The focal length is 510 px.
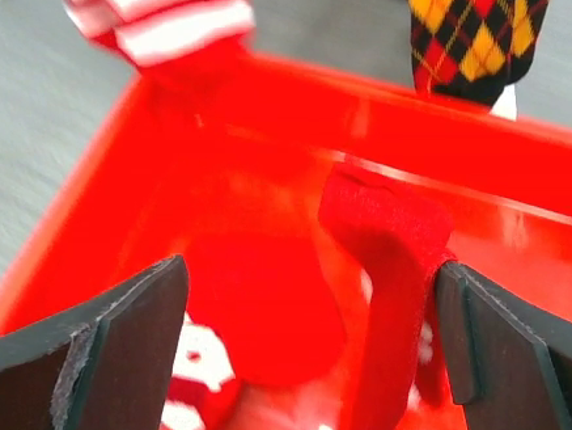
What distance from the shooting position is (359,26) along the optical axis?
1.629 feet

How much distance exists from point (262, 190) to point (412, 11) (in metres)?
0.170

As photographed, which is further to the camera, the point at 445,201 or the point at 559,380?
the point at 445,201

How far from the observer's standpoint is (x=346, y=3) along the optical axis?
1.686ft

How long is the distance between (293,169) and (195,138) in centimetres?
8.7

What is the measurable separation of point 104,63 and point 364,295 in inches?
12.67

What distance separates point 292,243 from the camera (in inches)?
14.51

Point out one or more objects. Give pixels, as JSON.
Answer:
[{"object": "red sock", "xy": [385, 243]}]

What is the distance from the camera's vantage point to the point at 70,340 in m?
0.088

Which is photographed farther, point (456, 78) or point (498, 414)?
point (456, 78)

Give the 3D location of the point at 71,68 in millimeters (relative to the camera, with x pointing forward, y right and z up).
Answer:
(482, -196, 134)

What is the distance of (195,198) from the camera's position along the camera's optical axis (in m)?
0.403

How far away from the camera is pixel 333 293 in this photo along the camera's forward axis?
14.18 inches

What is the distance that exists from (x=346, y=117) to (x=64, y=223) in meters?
0.203

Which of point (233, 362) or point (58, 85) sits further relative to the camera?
point (58, 85)

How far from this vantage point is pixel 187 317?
34.6 cm

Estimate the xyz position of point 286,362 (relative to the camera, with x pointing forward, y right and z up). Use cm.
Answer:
(33.1, 0.0, -9.5)

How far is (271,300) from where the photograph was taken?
34.6 centimetres
